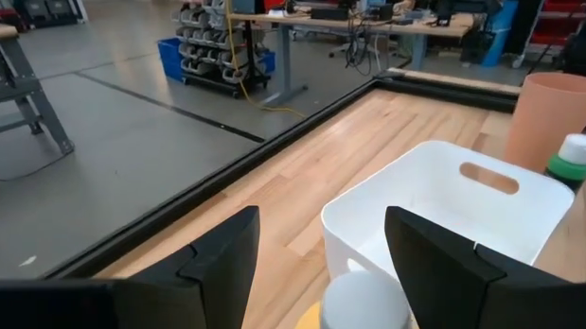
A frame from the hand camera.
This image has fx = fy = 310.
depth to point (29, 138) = 247 cm
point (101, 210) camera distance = 171 cm
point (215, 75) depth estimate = 326 cm
